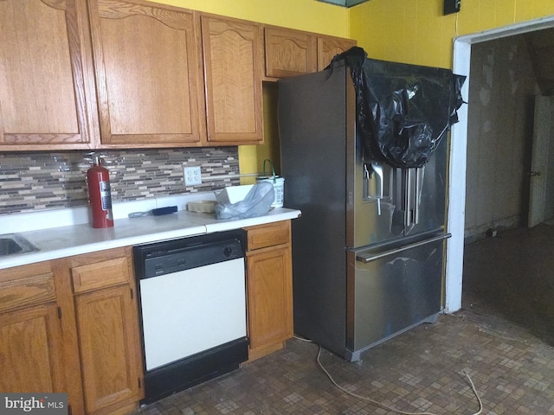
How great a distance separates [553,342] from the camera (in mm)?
2453

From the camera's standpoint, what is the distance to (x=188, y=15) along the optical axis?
216 centimetres

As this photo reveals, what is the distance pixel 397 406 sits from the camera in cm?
191

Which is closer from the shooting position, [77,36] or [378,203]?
[77,36]

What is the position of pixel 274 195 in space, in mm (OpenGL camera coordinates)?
(-13, 71, -2479)

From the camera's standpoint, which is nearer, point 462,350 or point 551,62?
point 462,350

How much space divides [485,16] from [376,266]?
5.26 ft

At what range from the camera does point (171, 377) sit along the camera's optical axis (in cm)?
199

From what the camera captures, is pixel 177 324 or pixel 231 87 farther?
pixel 231 87

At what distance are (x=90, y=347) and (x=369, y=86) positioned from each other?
5.85ft

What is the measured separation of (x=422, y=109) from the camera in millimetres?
2266

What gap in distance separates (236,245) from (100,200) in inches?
28.2

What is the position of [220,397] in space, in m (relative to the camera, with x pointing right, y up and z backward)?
(-0.28, -0.95, -2.04)

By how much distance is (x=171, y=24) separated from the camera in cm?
212

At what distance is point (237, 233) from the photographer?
214cm

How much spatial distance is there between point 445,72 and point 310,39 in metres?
0.89

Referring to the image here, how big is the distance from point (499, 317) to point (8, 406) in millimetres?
2861

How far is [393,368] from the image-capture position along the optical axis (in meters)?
2.24

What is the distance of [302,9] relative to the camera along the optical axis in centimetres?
299

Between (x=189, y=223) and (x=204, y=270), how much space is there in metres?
0.25

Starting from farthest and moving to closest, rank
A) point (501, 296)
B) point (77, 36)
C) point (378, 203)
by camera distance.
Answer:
point (501, 296) → point (378, 203) → point (77, 36)

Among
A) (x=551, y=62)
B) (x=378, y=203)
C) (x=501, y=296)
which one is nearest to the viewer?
(x=378, y=203)

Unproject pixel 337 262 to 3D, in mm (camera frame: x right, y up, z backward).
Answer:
(344, -314, -2324)
